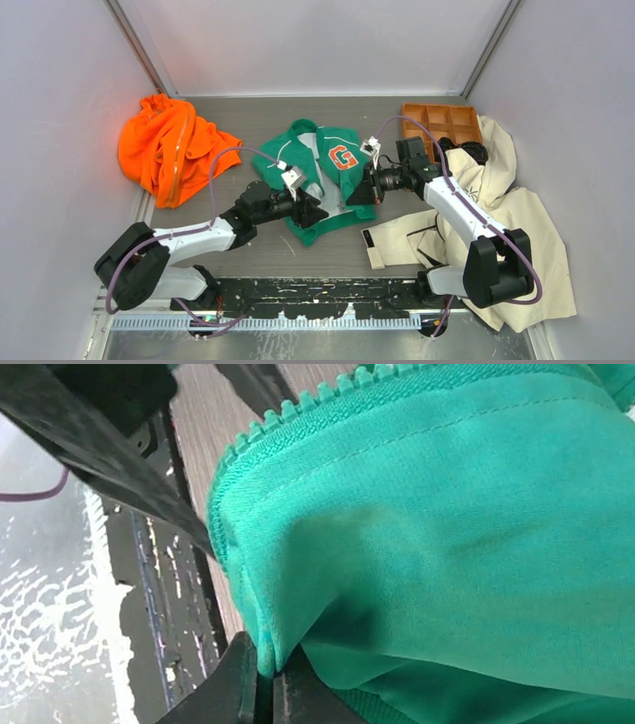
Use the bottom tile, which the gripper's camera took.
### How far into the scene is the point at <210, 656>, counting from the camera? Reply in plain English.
It's 0.383 m away.

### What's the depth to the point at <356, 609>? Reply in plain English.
Somewhere near 0.127 m.

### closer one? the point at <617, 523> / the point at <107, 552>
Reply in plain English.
Closer: the point at <617, 523>

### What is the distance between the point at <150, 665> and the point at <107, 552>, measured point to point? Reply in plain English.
0.131 m

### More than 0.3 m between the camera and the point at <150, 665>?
yes

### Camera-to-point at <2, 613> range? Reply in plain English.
Approximately 0.586 m.

